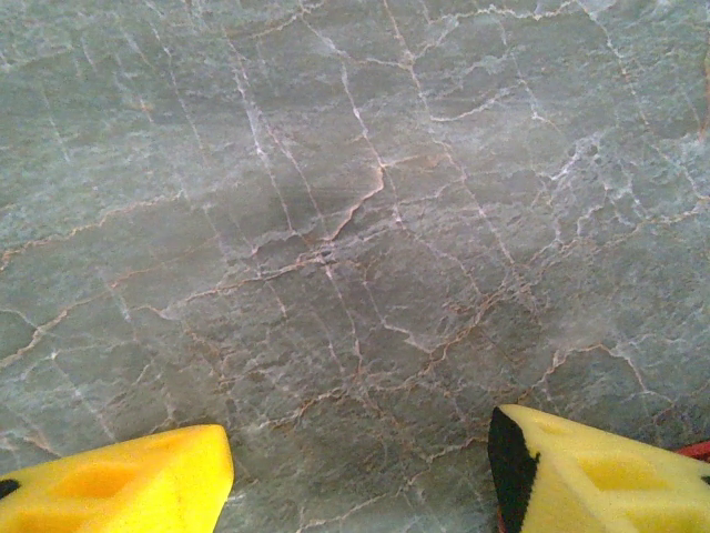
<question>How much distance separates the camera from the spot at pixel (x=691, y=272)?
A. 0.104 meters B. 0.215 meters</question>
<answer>A.</answer>
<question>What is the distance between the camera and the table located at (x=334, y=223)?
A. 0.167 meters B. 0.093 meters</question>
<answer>B.</answer>
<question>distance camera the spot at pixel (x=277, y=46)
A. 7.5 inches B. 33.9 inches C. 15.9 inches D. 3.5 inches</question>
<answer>D.</answer>
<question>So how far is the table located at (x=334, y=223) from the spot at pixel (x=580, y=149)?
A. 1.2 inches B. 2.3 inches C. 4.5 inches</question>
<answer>B.</answer>
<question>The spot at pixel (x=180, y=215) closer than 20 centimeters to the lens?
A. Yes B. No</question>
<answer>A.</answer>
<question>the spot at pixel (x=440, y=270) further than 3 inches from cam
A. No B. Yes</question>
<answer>B.</answer>
